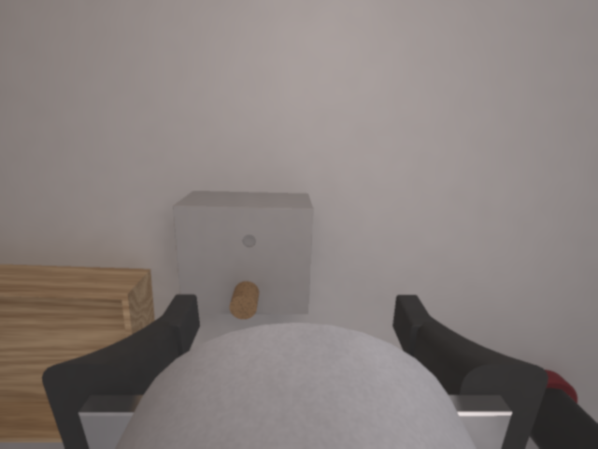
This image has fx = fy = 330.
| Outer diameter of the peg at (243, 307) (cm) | 2 centimetres |
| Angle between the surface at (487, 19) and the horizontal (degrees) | 0° |
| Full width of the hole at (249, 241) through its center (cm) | 1 centimetre |
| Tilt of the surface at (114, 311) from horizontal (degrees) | 0° |
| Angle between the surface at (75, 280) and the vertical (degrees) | 0° |
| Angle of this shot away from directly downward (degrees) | 17° |
